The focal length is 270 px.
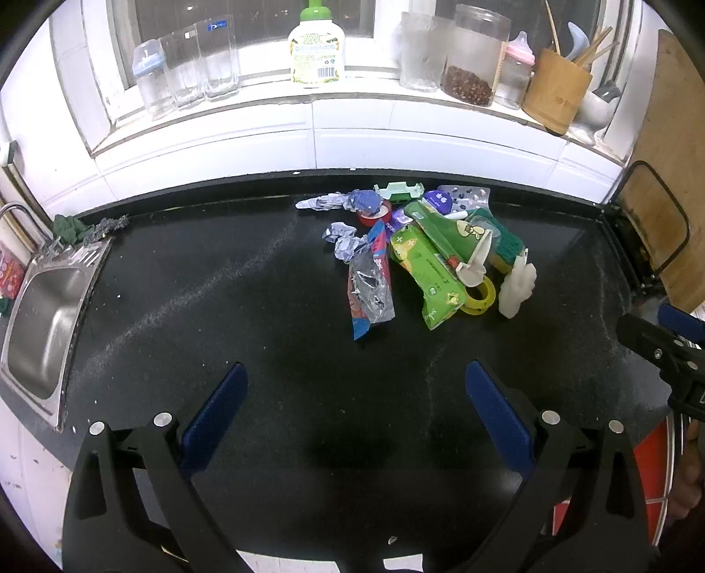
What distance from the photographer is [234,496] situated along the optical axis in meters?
0.200

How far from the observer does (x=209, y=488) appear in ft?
0.657

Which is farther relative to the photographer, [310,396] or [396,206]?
[396,206]

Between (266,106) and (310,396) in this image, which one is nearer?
(310,396)

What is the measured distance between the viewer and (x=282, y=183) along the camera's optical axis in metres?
0.408

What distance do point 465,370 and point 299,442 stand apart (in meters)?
0.200

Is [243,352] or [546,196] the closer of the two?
[243,352]

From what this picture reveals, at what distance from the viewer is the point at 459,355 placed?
0.964 feet

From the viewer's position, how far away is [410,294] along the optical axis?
0.336m

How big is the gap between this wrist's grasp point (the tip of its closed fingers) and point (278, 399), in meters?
0.178

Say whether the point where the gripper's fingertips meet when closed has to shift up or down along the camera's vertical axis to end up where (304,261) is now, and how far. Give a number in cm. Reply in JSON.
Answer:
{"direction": "up", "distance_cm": 6.8}

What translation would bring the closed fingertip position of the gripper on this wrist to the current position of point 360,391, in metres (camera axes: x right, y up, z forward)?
(0.008, -0.077, 0.142)

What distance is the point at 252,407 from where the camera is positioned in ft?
0.841

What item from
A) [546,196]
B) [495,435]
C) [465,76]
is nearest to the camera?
[495,435]

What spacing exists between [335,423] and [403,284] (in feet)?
0.621

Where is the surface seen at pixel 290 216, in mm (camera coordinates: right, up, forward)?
(-98, 109, 405)

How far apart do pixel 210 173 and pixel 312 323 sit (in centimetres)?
31.8

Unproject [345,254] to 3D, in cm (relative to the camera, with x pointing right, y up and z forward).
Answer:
(-1.0, 3.9, 33.5)

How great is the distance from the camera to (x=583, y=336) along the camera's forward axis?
302 mm

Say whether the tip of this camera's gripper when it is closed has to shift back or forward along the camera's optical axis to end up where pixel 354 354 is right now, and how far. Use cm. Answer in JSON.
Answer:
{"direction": "forward", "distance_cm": 16.4}

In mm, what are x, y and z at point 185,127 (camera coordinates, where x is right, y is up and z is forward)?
(-258, 245, 304)

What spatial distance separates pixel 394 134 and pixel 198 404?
0.407 meters

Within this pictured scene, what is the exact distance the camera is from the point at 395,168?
0.412 metres

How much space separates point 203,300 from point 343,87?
0.352 metres

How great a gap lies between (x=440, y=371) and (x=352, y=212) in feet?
0.873

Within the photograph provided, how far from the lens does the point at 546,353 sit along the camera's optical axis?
0.291 metres

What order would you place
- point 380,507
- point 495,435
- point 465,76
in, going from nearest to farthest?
point 495,435, point 380,507, point 465,76
